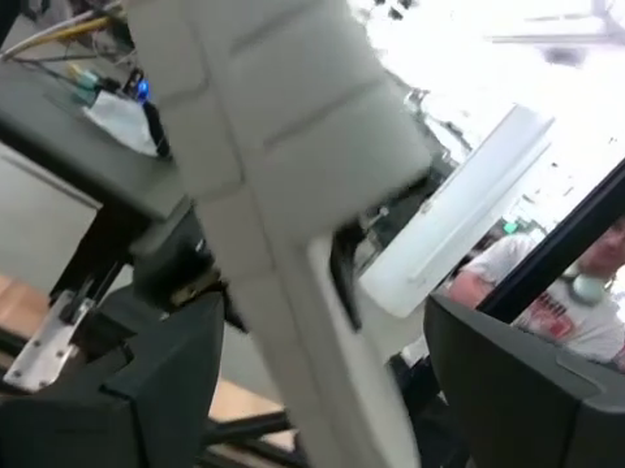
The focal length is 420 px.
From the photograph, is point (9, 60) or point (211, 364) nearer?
point (211, 364)

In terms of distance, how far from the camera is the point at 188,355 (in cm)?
7.8

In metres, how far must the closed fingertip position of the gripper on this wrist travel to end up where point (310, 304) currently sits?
0.02

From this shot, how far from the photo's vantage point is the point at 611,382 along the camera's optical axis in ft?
0.21

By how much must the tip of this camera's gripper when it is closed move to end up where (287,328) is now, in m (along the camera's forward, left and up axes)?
(0.018, 0.011, -0.009)

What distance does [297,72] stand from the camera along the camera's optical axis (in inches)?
4.24

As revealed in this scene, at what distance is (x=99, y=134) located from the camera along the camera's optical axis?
2.738 feet

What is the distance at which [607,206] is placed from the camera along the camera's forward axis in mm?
475

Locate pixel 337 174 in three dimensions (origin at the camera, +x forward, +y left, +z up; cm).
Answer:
(11.1, -0.6, 1.5)

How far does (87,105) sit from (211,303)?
38.17 inches

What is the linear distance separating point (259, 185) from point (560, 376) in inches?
3.17

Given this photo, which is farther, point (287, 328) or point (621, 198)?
point (621, 198)

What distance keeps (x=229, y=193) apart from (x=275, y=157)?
17mm

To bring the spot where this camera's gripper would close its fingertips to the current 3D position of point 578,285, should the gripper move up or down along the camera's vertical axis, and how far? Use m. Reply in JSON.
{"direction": "down", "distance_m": 0.134}

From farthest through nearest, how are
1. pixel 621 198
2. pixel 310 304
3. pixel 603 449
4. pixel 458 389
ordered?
pixel 621 198
pixel 310 304
pixel 458 389
pixel 603 449

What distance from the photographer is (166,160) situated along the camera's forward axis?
95.8cm

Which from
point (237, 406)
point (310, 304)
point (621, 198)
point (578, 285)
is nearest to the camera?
point (310, 304)

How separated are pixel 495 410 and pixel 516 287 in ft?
1.57

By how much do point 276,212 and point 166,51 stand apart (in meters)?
0.05

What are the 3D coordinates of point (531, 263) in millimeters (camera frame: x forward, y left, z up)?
(505, -255, -34)

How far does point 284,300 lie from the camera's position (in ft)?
0.41

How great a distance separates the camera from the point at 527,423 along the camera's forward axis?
70 millimetres

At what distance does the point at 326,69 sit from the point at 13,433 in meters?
0.10

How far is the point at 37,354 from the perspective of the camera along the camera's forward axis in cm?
49.9

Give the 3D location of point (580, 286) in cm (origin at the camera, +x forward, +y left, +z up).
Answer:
(129.6, -79.6, -15.8)

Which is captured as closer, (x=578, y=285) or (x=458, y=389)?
(x=458, y=389)

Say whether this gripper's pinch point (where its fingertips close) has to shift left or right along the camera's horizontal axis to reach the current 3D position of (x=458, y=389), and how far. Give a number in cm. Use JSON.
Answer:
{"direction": "right", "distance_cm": 2.7}
